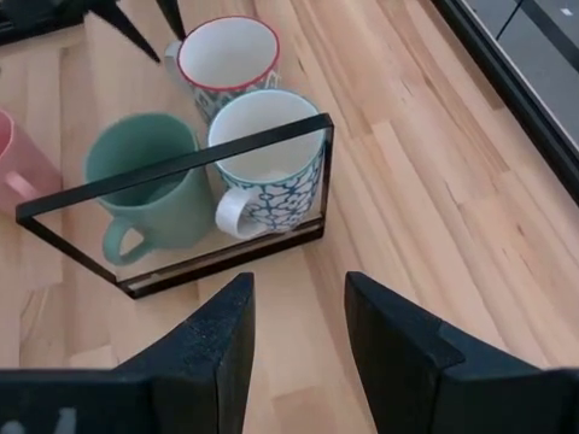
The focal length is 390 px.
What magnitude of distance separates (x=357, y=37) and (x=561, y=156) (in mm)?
281

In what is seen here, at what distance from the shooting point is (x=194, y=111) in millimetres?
475

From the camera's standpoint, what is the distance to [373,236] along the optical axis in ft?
1.315

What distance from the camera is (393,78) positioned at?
491 mm

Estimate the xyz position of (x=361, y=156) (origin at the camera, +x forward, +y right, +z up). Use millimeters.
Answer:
(444, 80, 68)

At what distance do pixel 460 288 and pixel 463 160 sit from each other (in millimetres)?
145

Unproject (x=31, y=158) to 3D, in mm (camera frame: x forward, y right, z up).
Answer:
(389, -268, 61)

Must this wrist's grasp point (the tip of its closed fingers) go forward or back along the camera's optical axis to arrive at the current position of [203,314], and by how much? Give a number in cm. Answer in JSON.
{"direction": "back", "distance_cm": 3.3}

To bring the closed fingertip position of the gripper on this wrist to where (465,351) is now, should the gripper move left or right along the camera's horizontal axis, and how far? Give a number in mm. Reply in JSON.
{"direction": "right", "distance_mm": 24}

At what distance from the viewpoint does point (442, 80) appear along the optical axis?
1.596ft

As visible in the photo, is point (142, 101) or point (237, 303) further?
point (142, 101)

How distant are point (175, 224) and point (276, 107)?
119mm

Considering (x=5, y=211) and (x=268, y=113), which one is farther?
(x=5, y=211)

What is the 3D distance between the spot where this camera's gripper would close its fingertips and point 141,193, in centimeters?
20.1

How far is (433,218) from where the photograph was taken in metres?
0.407

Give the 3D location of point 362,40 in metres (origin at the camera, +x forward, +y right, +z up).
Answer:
(0.523, 0.096, 0.234)

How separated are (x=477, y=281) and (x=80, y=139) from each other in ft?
1.566

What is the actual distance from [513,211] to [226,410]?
0.417 metres

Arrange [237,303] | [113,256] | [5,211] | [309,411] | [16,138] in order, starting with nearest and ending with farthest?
1. [237,303]
2. [113,256]
3. [309,411]
4. [16,138]
5. [5,211]

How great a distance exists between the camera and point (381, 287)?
0.095 metres

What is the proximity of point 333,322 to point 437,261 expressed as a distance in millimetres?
118

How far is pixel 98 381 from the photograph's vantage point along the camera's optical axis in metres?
0.033

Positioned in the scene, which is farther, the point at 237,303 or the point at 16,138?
the point at 16,138

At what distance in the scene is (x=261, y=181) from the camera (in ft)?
0.860

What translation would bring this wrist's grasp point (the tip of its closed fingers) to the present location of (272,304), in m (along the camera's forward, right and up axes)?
(0.265, -0.021, -0.065)

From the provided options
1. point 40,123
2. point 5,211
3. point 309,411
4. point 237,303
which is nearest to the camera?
point 237,303

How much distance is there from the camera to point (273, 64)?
30.3cm
